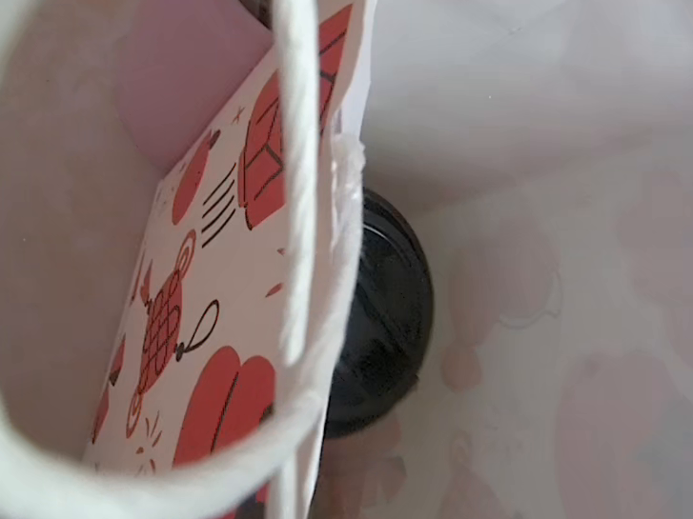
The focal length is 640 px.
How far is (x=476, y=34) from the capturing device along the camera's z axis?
0.579 ft

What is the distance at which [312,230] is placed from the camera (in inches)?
4.09

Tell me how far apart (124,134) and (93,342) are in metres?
0.105

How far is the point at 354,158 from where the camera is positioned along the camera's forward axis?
0.346 ft

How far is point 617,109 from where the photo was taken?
198 millimetres

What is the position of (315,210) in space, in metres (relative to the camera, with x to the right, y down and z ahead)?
(-0.006, -0.008, 0.104)

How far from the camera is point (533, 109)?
0.203 meters

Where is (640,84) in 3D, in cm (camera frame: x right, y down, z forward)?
(8.0, -4.6, 18.7)

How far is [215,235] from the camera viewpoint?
167 millimetres

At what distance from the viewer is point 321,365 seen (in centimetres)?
9.7

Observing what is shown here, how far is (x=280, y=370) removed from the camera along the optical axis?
0.102m

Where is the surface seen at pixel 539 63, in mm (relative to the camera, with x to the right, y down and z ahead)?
(53, -52, 186)

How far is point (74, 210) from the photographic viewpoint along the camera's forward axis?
1.035ft
